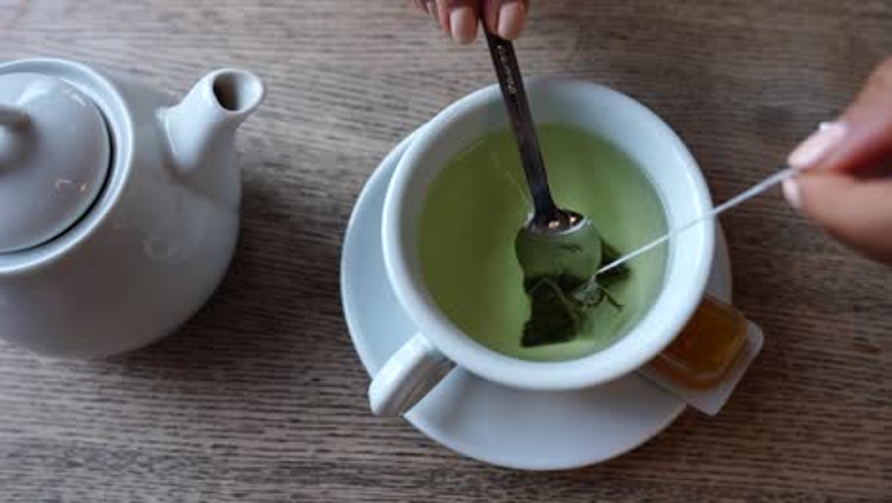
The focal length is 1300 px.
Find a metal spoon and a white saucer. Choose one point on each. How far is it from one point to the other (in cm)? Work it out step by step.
Metal spoon: at (547, 220), depth ≈ 45.9 cm
White saucer: at (490, 402), depth ≈ 44.7 cm
Gap in the image plane ≈ 6.7 cm
Depth gap = 45.9 - 44.7 = 1.2 cm
Total distance = sqrt(gap in the image plane^2 + depth gap^2) = sqrt(6.7^2 + 1.2^2) = 6.8 cm
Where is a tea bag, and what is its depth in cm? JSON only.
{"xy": [563, 286], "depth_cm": 45.7}
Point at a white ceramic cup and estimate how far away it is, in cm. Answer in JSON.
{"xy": [462, 345], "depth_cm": 41.1}
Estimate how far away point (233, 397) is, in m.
0.462
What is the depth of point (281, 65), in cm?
49.8
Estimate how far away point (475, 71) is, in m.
0.497
